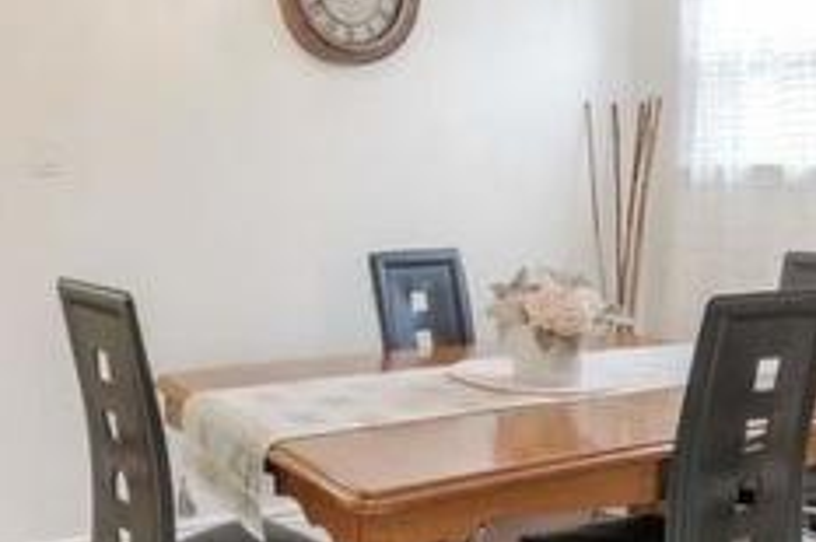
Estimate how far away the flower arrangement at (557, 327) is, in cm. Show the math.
Endpoints: (492, 317), (623, 317)
Actual size ≈ 28.8 cm
Apparent size = 623 - 492 = 131 px
Focal length ≈ 970 px
Distance = focal length * actual size / apparent size = 970 * 28.8 / 131 = 213.3 cm
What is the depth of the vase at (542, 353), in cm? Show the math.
Endpoints: (503, 347), (582, 347)
Actual size ≈ 17.6 cm
Apparent size = 582 - 503 = 79 px
Distance = focal length * actual size / apparent size = 970 * 17.6 / 79 = 216.1 cm
